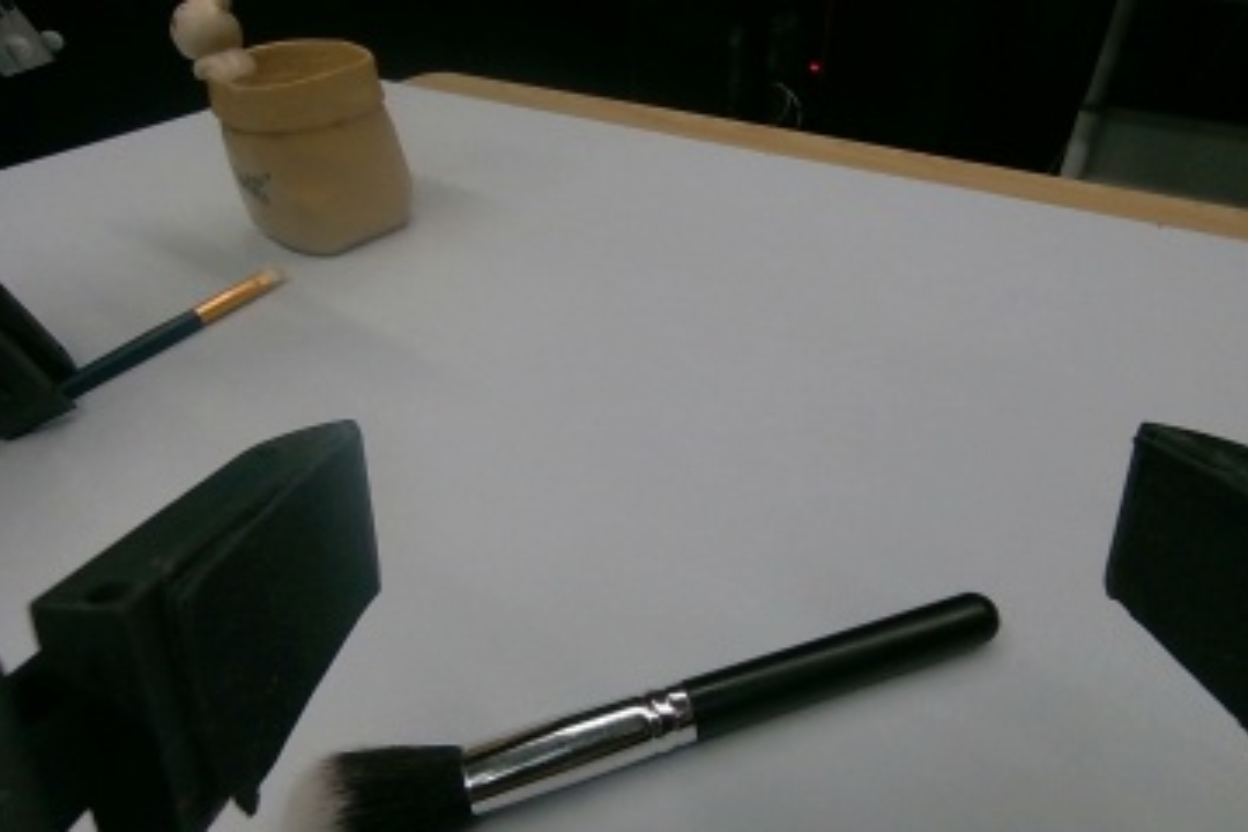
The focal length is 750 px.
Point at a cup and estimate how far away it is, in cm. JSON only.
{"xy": [313, 147], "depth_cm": 31.6}
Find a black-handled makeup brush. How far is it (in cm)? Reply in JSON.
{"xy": [410, 788], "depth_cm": 13.8}
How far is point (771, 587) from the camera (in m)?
0.187
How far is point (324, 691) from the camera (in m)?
0.169
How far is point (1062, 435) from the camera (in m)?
0.229
